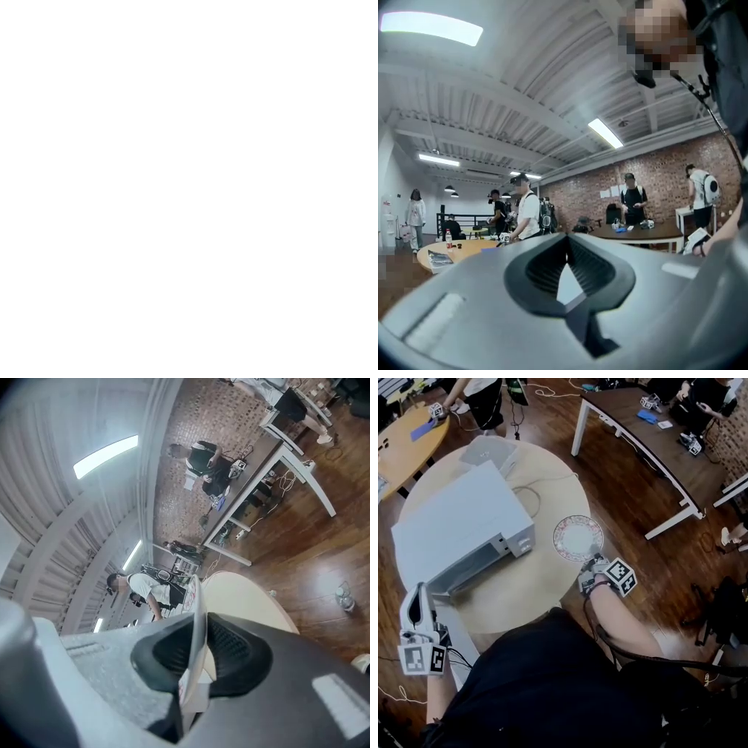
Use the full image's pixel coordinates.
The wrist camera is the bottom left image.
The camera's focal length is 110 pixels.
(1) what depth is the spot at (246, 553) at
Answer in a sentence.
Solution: The spot at (246, 553) is at a depth of 1.43 meters.
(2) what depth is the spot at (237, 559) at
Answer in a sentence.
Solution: The spot at (237, 559) is at a depth of 1.21 meters.
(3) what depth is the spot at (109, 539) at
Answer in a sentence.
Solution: The spot at (109, 539) is at a depth of 2.69 meters.
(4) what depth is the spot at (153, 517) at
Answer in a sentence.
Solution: The spot at (153, 517) is at a depth of 3.64 meters.
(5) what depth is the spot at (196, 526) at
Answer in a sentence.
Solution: The spot at (196, 526) is at a depth of 3.33 meters.
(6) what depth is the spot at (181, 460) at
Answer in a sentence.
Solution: The spot at (181, 460) is at a depth of 1.86 meters.
